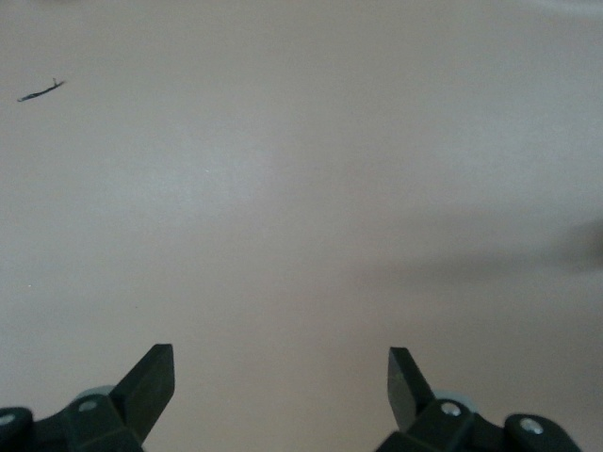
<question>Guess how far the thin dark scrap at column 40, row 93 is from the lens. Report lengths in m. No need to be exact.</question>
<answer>around 0.61m</answer>
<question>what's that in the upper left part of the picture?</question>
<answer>a thin dark sliver or mark</answer>
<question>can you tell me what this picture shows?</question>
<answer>a mostly bare, pale surface with a small thin dark mark on it, a soft shadow on the right, and two black gripper fingers at the bottom edge.</answer>
